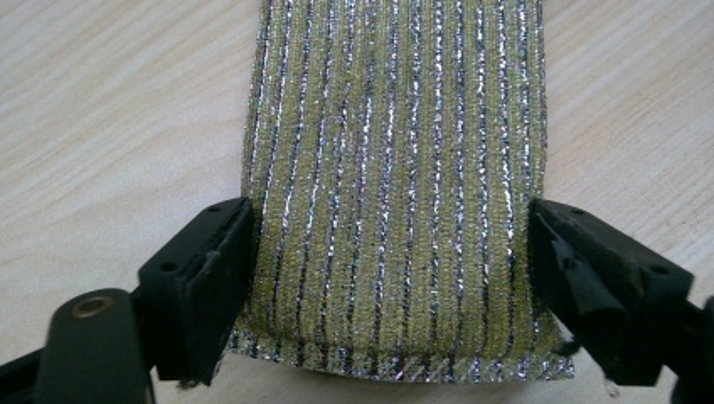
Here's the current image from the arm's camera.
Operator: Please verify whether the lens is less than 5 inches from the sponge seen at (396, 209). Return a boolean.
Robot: True
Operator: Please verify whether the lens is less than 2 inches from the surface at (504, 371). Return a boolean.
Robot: False
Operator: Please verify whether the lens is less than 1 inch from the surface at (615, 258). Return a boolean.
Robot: False
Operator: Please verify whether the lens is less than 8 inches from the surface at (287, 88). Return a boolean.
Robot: True
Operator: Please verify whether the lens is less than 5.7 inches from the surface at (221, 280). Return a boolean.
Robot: True
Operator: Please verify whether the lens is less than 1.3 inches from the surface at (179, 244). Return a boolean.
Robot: False
